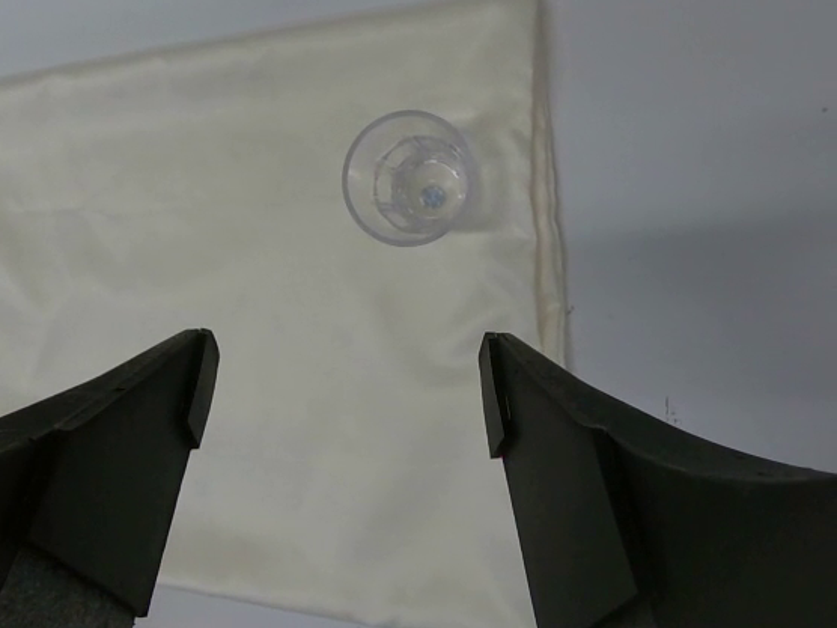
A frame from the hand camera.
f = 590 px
> gripper pushed 9 cm where it points... still short of the cloth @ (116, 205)? Write 1 for yes and 0 for no.
1
> How far must I translate sideways so my jaws align with the cloth? (in cm) Reply in plain English.
Approximately 16.9 cm left.
